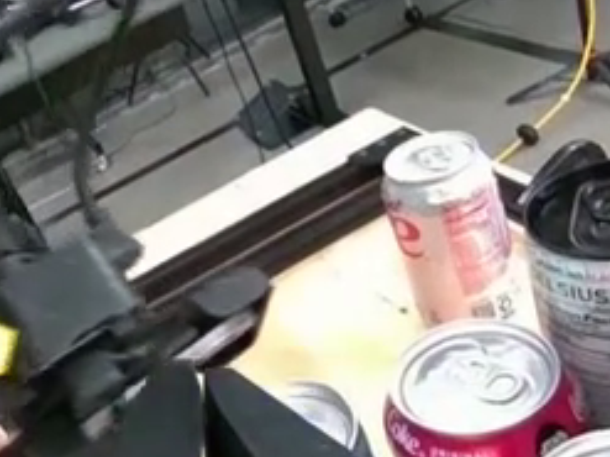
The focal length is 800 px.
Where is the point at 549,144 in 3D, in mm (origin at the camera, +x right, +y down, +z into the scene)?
(647, -227, 2370)

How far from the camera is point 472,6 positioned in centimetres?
338.5

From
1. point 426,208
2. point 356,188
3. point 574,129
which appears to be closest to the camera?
point 426,208

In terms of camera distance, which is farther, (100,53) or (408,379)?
(100,53)

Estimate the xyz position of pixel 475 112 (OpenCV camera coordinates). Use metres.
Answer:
(0.506, -0.356, 2.642)

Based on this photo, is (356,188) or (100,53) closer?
(356,188)

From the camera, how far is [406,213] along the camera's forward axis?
49.8 centimetres

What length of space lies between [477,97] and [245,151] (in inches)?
30.58

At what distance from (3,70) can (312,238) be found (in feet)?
1.630

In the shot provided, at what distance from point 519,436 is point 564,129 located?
90.14 inches

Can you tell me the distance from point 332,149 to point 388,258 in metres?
0.196

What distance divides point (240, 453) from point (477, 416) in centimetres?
19.2

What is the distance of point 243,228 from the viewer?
70.6cm

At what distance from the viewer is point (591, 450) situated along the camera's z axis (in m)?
0.239

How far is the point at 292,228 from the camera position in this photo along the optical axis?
0.697 meters

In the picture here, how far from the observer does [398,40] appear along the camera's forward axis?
10.973ft

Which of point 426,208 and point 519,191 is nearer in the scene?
point 426,208

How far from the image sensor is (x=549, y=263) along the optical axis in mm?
268

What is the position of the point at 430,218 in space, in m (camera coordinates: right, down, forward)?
(0.070, -0.005, 0.490)

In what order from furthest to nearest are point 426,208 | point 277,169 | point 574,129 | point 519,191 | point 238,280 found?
1. point 574,129
2. point 277,169
3. point 519,191
4. point 426,208
5. point 238,280

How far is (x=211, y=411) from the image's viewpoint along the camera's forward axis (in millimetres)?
88

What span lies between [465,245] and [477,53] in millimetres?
2621

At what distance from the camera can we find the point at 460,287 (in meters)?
0.511
